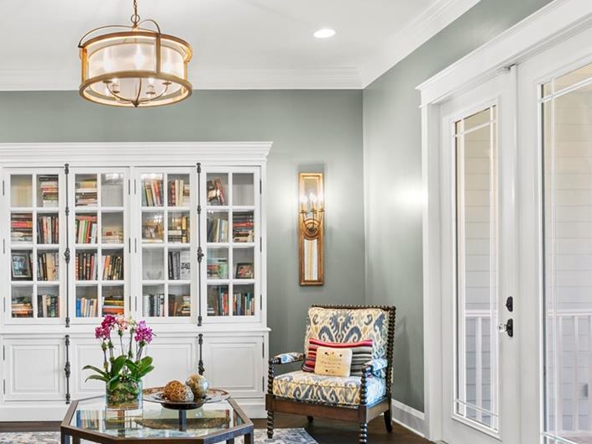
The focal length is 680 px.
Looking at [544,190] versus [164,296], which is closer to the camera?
[544,190]

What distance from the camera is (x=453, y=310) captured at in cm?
473

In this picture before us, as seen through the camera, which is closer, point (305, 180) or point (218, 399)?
point (218, 399)

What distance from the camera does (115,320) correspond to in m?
3.99

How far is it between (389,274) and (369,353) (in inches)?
32.0

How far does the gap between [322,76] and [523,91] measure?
7.52 ft

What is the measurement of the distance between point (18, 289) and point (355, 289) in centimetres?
285

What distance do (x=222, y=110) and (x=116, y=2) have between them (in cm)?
176

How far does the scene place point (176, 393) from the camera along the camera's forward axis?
3425mm

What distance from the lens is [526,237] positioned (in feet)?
13.0

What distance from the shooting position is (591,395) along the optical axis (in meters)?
3.51

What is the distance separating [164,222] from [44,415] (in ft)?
6.03

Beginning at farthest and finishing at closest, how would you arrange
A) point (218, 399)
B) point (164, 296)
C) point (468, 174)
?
point (164, 296)
point (468, 174)
point (218, 399)

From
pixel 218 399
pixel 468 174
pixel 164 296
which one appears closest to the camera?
pixel 218 399

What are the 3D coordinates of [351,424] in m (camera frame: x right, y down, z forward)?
(0.39, 1.53, 5.27)

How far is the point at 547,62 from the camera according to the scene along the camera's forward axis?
3811mm

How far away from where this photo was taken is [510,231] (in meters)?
4.09

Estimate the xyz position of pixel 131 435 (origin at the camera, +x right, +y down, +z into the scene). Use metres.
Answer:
(-0.74, 0.97, 2.98)

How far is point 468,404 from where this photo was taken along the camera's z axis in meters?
4.53

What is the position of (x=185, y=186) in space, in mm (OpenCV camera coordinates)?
(-912, -288, 5563)

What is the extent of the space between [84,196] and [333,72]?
2.34 m

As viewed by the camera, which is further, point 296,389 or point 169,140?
point 169,140

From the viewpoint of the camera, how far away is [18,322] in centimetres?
514
